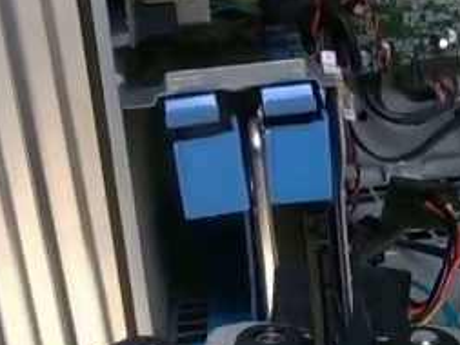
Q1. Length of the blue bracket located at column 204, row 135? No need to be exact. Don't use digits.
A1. Forty-one millimetres.

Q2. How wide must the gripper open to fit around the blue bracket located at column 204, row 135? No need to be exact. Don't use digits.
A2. Twenty-one millimetres.

